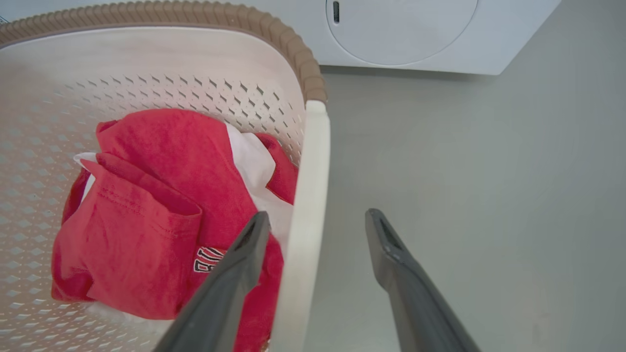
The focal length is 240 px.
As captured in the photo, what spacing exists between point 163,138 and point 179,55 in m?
0.059

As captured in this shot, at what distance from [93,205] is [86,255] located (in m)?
0.036

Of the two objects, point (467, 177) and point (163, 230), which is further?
point (467, 177)

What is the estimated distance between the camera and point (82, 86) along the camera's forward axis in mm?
179

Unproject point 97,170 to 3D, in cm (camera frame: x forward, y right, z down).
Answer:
(16.1, -15.1, -1.6)

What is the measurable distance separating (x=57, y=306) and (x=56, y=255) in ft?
0.183

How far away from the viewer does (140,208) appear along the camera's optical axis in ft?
0.513

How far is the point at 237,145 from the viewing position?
0.537 ft

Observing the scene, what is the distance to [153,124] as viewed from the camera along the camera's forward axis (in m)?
0.174

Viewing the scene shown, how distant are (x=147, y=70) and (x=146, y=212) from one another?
10.0 centimetres

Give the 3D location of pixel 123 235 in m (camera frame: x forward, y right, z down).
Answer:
(0.157, -0.128, 0.027)

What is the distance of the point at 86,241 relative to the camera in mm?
158

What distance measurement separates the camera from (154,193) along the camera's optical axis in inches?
6.38

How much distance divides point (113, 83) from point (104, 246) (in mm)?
122

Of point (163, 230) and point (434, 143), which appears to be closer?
point (163, 230)

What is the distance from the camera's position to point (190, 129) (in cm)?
17.4

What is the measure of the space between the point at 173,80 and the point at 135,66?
27 millimetres

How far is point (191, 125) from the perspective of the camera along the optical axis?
0.174m

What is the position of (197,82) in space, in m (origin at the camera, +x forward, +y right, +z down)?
(0.164, -0.081, -0.077)

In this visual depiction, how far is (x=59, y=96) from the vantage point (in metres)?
0.180
